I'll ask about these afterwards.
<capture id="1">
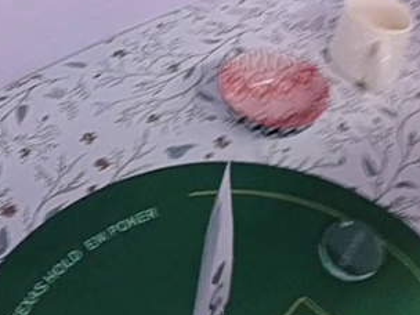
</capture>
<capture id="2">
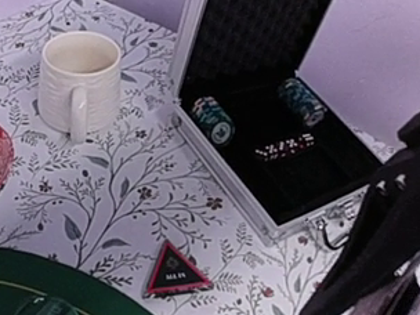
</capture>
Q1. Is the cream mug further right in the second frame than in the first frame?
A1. No.

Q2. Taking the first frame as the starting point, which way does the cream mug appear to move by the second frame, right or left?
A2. Left.

